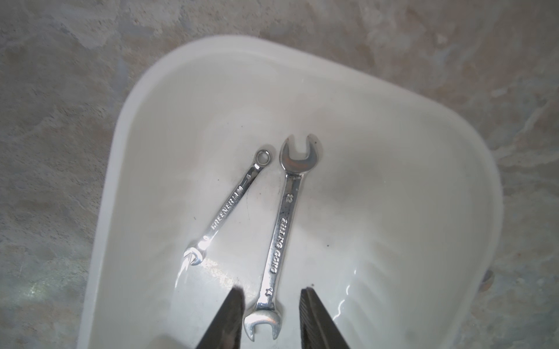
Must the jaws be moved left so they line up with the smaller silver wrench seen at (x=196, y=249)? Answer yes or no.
Yes
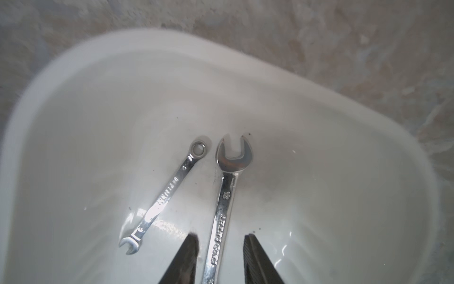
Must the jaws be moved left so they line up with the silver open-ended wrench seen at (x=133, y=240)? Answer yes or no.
Yes
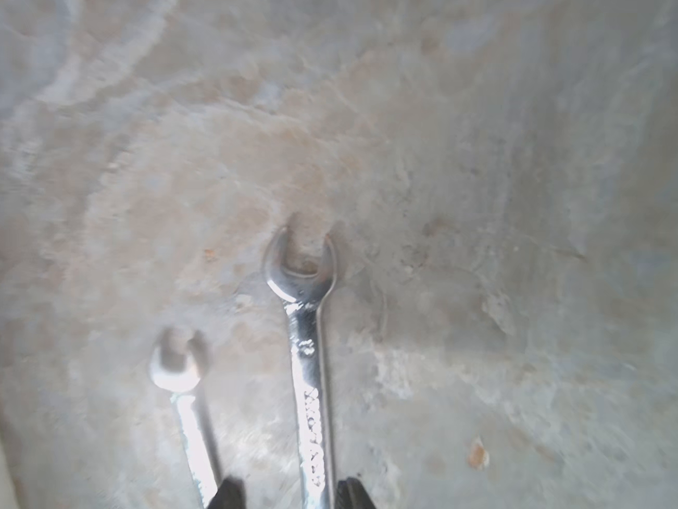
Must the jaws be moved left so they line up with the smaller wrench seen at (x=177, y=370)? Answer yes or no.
Yes
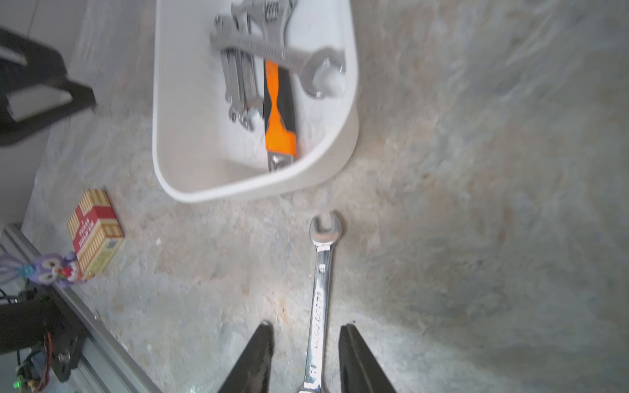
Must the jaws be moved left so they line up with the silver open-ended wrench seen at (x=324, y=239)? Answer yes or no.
No
